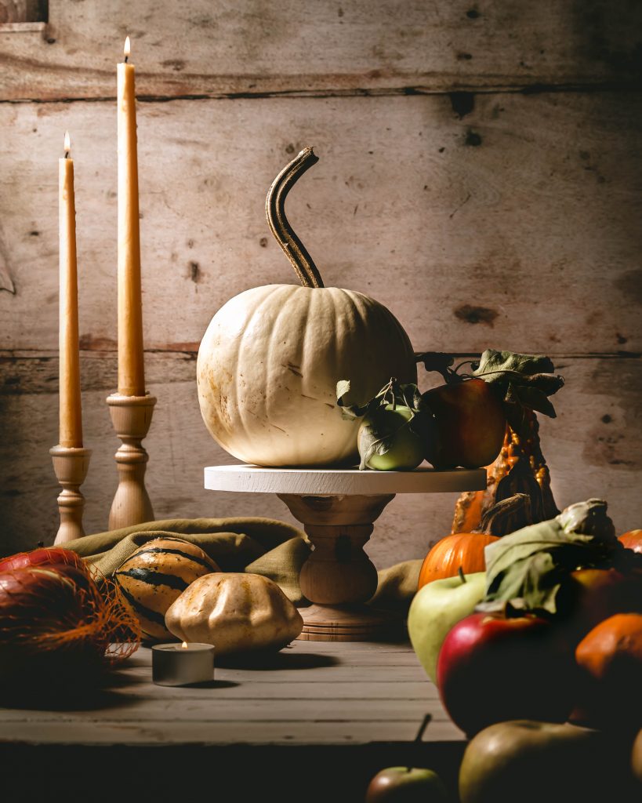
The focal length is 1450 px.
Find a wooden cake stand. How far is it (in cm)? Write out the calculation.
Position in the image: (339, 535)
Edges: (323, 470), (368, 638)
Apparent span = sqrt((368 - 323)**2 + (638 - 470)**2) = 174 px
Physical span ~ 13.0 cm
Distance = focal length * physical span / apparent span = 1450 * 13.0 / 174 = 108.3 cm
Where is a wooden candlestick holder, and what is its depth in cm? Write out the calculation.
Position in the image: (131, 459)
Edges: (131, 397), (131, 525)
Apparent span = 525 - 397 = 128 px
Physical span ~ 10.5 cm
Distance = focal length * physical span / apparent span = 1450 * 10.5 / 128 = 118.9 cm
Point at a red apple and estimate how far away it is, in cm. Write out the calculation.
Position in the image: (504, 670)
Edges: (437, 670), (574, 672)
Apparent span = sqrt((574 - 437)**2 + (672 - 670)**2) = 137 px
Physical span ~ 8.0 cm
Distance = focal length * physical span / apparent span = 1450 * 8.0 / 137 = 84.7 cm
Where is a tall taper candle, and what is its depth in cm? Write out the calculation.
Position in the image: (128, 241)
Edges: (126, 38), (131, 395)
Apparent span = sqrt((131 - 126)**2 + (395 - 38)**2) = 357 px
Physical span ~ 29.3 cm
Distance = focal length * physical span / apparent span = 1450 * 29.3 / 357 = 119.0 cm
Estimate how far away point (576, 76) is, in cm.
132.0
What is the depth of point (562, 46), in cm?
132.1
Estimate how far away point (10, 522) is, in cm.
136.0
